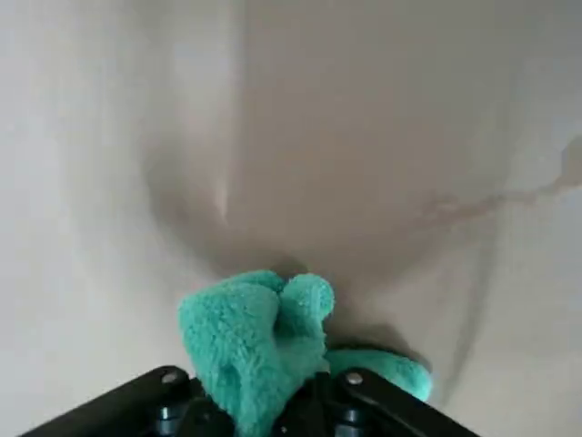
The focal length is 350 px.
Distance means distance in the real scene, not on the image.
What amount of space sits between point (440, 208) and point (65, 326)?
182 millimetres

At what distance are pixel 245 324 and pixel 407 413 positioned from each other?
0.154ft

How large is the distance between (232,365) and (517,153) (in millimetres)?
114

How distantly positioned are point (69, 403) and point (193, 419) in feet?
0.584

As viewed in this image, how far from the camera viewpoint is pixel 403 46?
10.5 centimetres

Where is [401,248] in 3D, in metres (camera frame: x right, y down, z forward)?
(0.043, 0.010, 0.140)

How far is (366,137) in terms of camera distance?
11.9cm

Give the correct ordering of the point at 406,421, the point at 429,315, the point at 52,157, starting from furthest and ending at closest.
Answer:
1. the point at 429,315
2. the point at 52,157
3. the point at 406,421

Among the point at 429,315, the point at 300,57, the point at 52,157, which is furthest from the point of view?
the point at 429,315

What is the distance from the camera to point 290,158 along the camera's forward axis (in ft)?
0.407

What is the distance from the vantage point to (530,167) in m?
0.121

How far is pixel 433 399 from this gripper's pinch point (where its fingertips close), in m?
0.097

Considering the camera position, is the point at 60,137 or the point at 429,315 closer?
the point at 60,137

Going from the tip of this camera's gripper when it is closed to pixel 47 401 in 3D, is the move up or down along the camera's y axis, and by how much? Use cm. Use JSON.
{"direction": "down", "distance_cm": 5.3}

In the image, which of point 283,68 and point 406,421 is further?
point 283,68

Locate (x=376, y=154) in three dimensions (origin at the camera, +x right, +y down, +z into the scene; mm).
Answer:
(29, -24, 122)

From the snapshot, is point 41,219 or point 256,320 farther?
point 41,219

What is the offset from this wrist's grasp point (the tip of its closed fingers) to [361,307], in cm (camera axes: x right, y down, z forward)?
(3.9, -1.3, 0.1)

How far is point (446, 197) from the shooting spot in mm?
128

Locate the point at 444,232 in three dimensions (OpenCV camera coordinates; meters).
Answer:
(0.058, 0.003, 0.136)

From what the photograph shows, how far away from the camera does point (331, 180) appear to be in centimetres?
12.7

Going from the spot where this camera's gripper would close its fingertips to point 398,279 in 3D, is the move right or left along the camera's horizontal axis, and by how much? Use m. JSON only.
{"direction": "right", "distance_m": 0.053}

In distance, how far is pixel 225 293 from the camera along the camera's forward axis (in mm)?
104

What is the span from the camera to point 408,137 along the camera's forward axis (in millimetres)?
118

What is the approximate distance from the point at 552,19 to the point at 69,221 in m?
0.179

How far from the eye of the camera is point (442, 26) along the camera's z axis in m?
0.102

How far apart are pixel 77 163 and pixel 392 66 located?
0.115 meters
